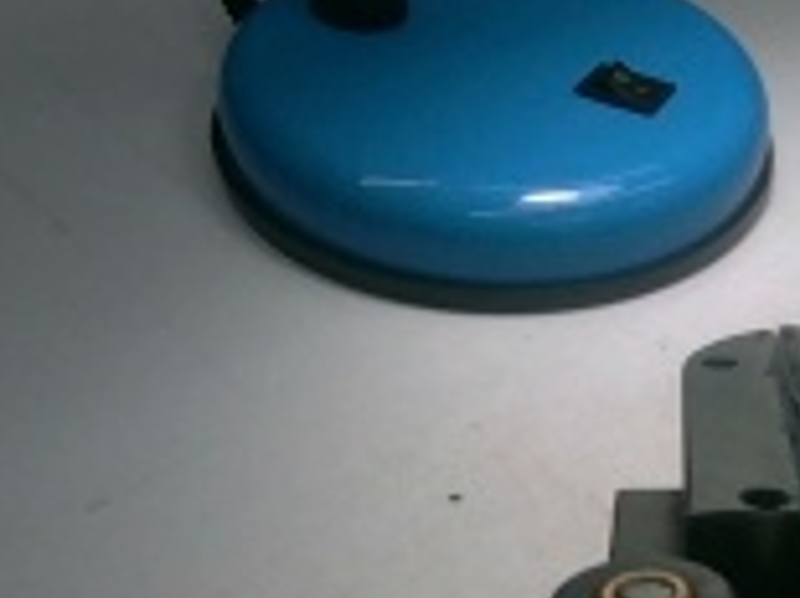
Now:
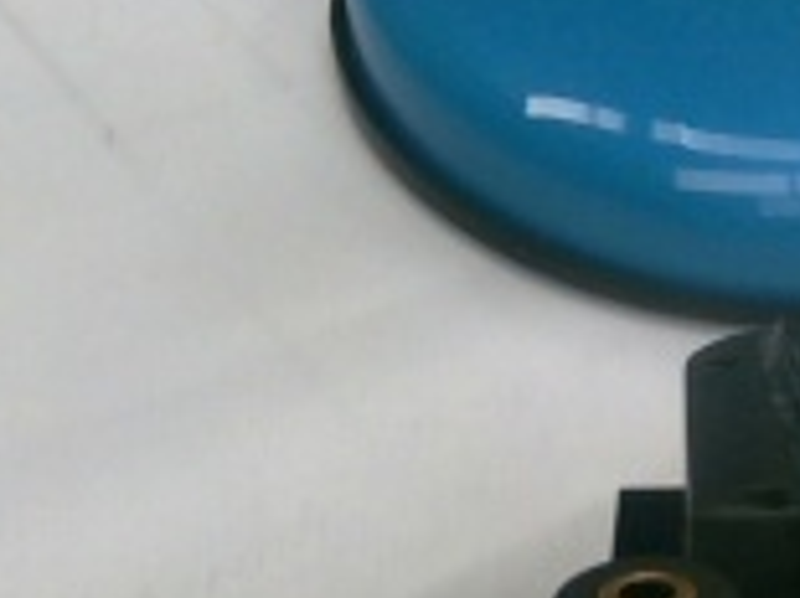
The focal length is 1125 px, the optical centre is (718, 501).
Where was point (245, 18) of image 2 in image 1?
[153, 142]
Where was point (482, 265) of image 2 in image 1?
[330, 287]
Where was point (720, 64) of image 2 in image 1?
[481, 137]
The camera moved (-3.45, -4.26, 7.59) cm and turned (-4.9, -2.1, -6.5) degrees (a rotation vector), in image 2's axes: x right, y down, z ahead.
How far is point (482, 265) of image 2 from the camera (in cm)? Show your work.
In image 1: (330, 287)
Lens distortion: small
Corrected for the turn = (330, 287) rotated by (4.9, 2.1, 6.5) degrees = (400, 148)
Parallax in y = 148 - 265 = -117 px
Pixels from centre = 148 - 501 = -353 px
Depth = (focal length * move down - pixels from centre * move ahead) / parallax = (1125 * (-4.26) - (-353) * 7.59) / (-117) = (-4792.5 - (-2679.27)) / (-117) = -2113.23 / (-117) = 18.1 cm
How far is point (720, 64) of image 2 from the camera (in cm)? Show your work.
In image 1: (481, 137)
Lens distortion: small
Corrected for the turn = (481, 137) rotated by (4.9, 2.1, 6.5) degrees = (566, 7)
Parallax in x = 566 - 720 = -154 px
Pixels from centre = 566 - 718 = -152 px
Depth = (focal length * move right - pixels from centre * move ahead) / parallax = (1125 * (-3.45) - (-152) * 7.59) / (-154) = (-3881.25 - (-1153.68)) / (-154) = -2727.57 / (-154) = 17.7 cm
